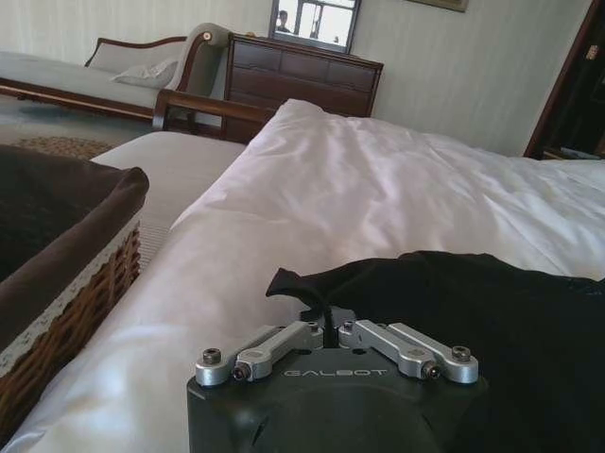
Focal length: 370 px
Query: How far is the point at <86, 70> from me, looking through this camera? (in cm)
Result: 275.1
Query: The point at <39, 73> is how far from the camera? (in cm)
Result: 251.1
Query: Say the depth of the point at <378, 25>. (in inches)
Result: 117.3
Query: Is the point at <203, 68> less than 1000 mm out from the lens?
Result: No.
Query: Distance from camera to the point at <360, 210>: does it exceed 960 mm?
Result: No.
